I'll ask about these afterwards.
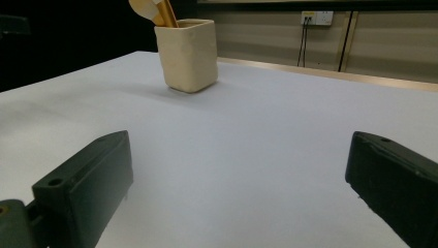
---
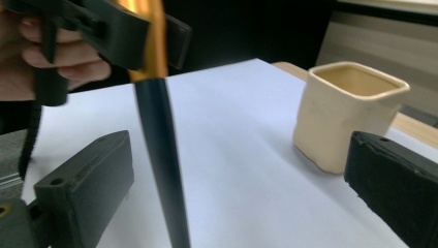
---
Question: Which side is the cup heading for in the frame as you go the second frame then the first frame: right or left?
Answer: left

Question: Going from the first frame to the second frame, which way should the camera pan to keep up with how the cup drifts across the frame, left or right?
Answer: right

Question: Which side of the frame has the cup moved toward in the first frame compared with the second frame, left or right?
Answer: left

